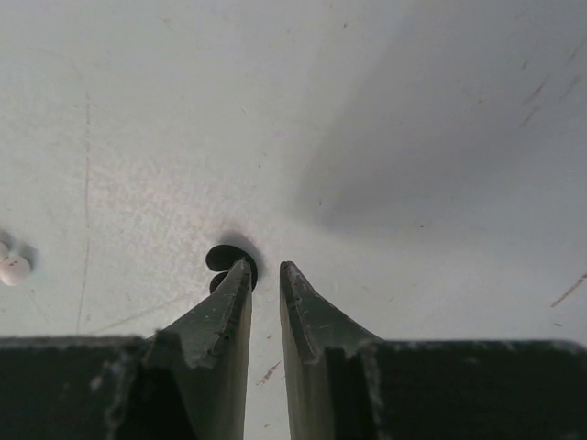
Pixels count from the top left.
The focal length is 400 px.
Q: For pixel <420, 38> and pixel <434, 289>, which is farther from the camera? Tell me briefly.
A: pixel <434, 289>
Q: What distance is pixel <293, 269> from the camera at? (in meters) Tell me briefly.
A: It's roughly 0.130 m from the lens.
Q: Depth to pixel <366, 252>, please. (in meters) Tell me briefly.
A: Roughly 0.164 m from the viewpoint.
